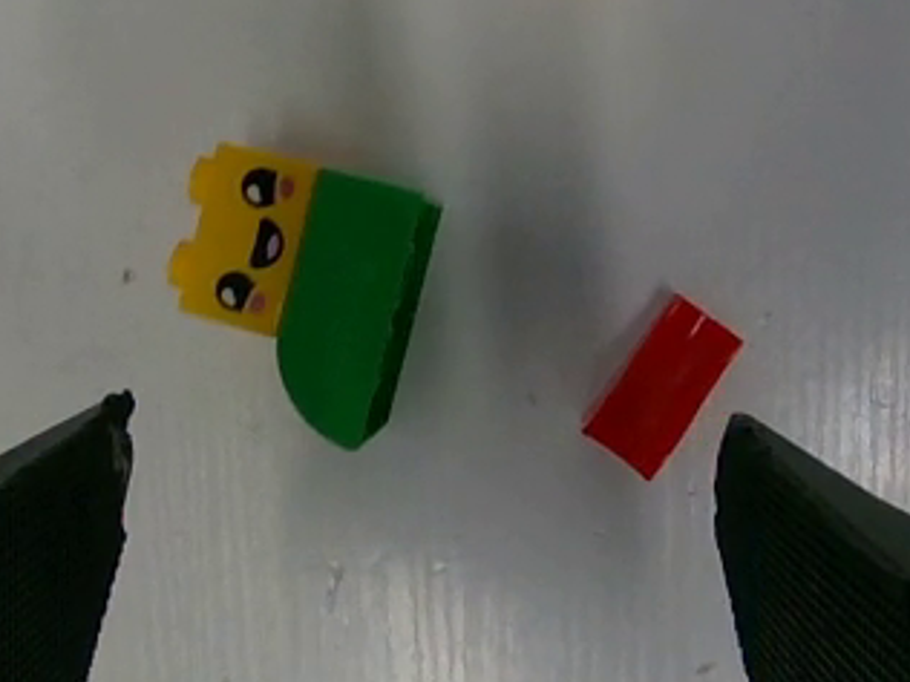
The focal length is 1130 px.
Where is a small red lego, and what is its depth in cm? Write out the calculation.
Location: (649, 410)
Endpoints: (616, 454), (712, 317)
Apparent size = √((712 - 616)² + (454 - 317)²) = 167 px
True size ≈ 3.2 cm
Depth = focal length · true size / apparent size = 1130 · 3.2 / 167 = 21.7 cm
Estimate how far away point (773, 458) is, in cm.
12.7
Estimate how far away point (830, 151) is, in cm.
22.0
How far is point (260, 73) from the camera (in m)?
0.232
